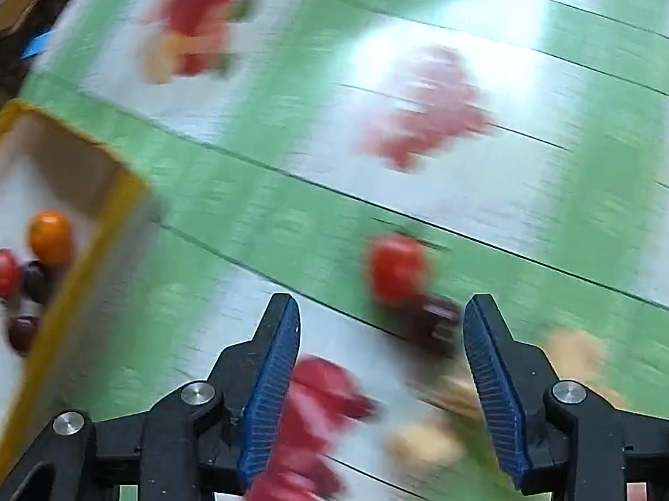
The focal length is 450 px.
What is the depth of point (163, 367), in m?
0.215
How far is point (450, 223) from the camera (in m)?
0.228
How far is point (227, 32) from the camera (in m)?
0.297
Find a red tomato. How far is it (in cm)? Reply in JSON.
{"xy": [397, 259], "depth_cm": 19.8}
